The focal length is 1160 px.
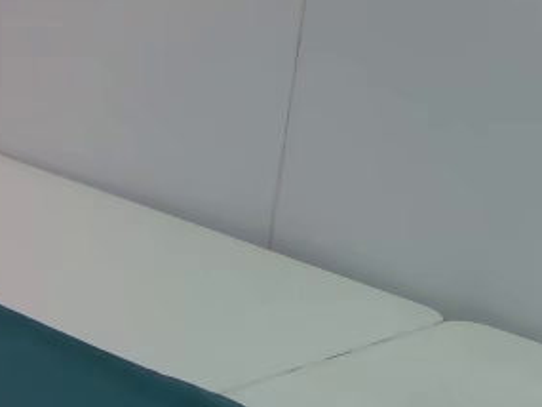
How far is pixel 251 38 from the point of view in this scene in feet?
3.167

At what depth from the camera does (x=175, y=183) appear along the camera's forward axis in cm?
102.1

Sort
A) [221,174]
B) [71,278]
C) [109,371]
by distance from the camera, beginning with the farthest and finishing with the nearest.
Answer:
[221,174] → [71,278] → [109,371]

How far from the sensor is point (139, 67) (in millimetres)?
1030

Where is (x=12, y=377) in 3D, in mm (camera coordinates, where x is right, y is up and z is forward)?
(-133, -90, 603)

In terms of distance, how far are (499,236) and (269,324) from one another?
0.200 metres

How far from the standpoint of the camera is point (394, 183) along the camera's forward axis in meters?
0.904

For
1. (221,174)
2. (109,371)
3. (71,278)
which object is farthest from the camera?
(221,174)

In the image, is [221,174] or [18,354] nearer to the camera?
[18,354]

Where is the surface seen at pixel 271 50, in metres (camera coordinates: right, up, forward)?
(0.001, 0.123, 0.956)

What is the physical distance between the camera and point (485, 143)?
2.822ft

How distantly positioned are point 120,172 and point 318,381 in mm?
425

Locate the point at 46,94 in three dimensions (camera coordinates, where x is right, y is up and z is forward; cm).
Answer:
(-20.2, 9.8, 108.8)

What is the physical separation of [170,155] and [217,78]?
0.270ft

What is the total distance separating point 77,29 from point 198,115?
0.147 m

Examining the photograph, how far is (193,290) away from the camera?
81.6 cm

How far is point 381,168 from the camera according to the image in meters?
0.909

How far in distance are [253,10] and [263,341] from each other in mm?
332

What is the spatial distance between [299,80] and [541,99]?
205mm

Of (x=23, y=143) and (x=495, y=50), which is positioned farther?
(x=23, y=143)

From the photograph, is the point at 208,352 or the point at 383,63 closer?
the point at 208,352

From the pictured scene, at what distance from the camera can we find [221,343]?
0.720 metres

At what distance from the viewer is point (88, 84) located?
106.1cm
